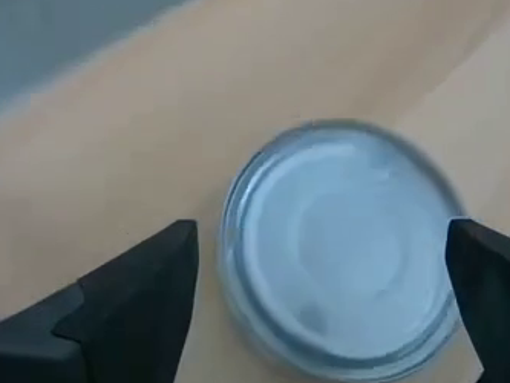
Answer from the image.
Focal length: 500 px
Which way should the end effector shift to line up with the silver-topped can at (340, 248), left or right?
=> right
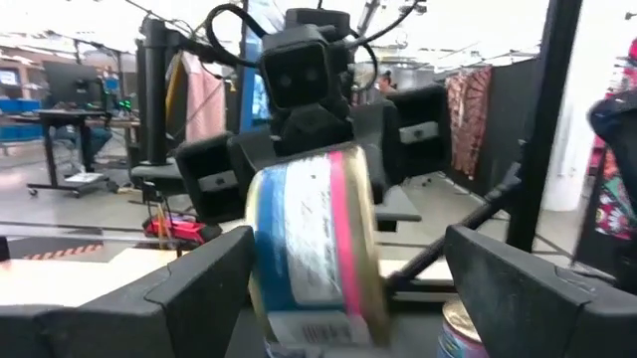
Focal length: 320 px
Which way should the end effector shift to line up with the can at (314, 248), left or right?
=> left
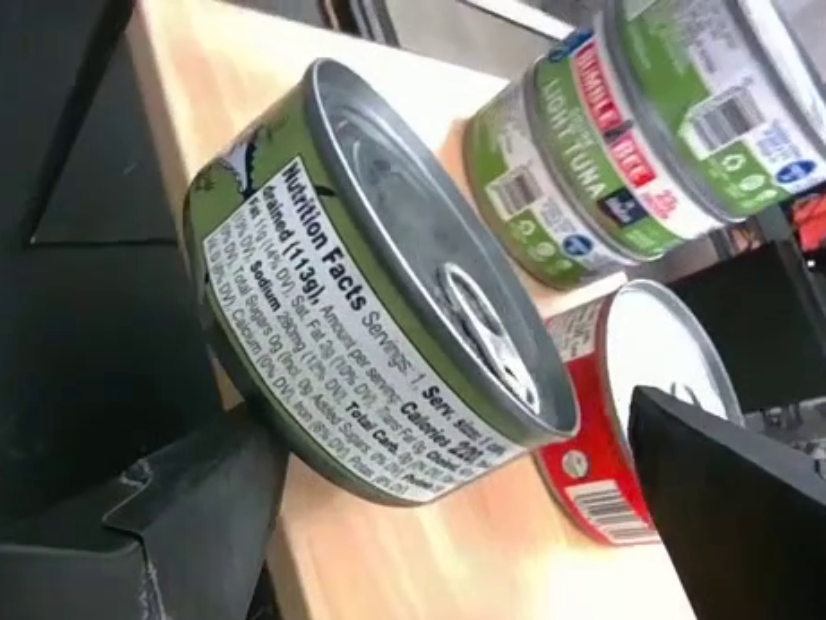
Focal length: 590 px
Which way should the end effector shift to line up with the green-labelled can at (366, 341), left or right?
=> left
